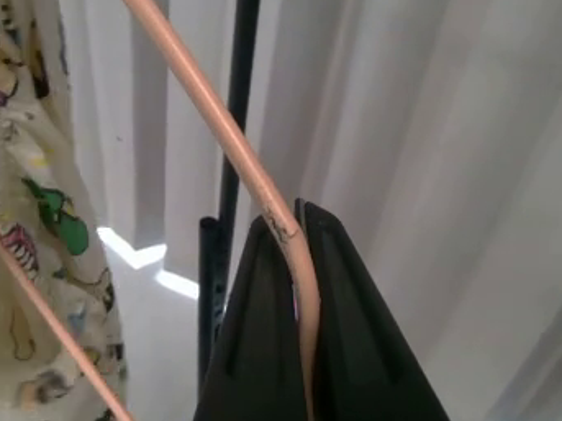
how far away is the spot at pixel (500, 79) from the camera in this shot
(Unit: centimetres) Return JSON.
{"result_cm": 85.9}
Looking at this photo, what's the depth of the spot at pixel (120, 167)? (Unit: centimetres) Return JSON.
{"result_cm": 148.2}
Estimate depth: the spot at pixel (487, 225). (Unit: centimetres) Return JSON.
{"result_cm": 99.3}
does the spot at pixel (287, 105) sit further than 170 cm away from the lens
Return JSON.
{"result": false}
